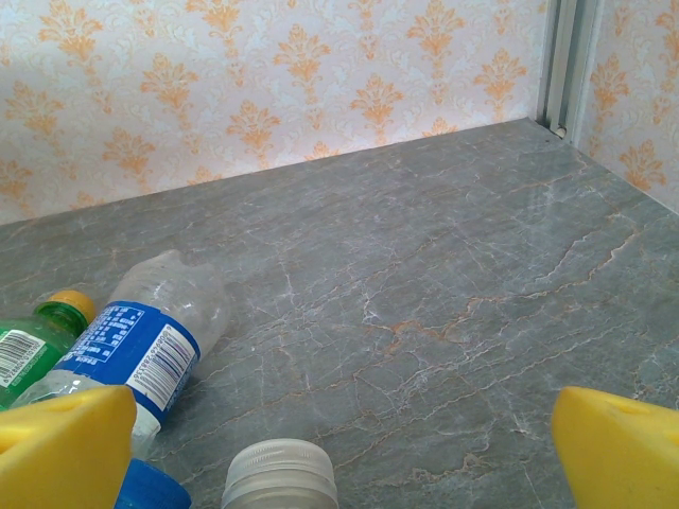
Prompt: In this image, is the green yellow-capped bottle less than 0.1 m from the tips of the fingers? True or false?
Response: False

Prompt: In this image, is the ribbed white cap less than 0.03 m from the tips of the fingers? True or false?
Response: False

